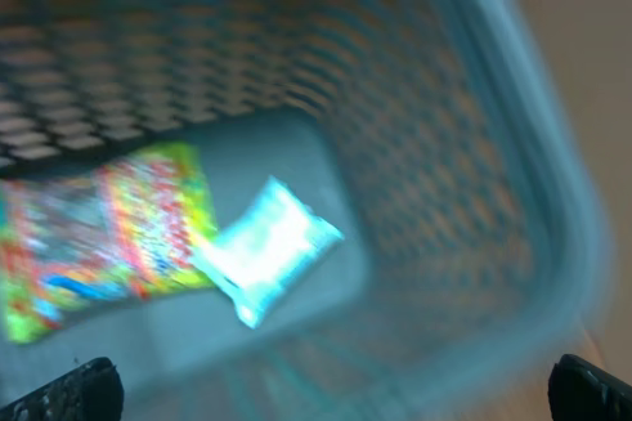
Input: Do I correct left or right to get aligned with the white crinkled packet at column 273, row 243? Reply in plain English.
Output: Aligning the TCP with the white crinkled packet at column 273, row 243 requires a shift to the left.
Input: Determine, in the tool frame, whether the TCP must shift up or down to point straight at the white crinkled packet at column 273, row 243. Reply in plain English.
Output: In the tool frame, the vertical direction toward the white crinkled packet at column 273, row 243 is down.
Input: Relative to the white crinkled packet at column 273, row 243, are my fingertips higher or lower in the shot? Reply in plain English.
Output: In the shot, the fingertips appear lower than the white crinkled packet at column 273, row 243.
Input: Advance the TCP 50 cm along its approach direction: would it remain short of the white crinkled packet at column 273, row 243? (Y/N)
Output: N
